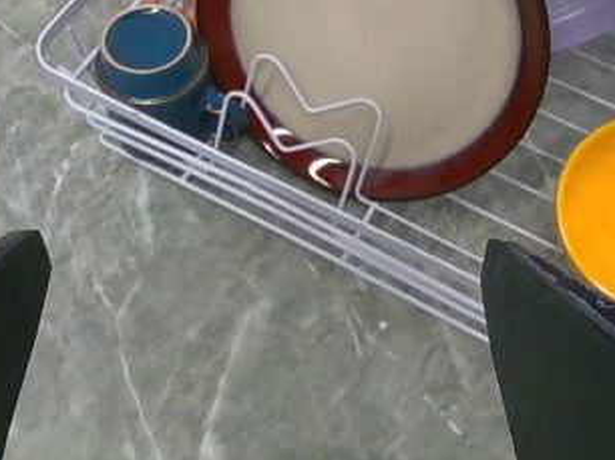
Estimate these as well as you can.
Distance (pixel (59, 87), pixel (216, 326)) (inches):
8
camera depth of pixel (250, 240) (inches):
19
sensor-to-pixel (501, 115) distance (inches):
17
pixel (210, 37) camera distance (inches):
18
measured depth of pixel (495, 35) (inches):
16
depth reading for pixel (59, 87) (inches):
21
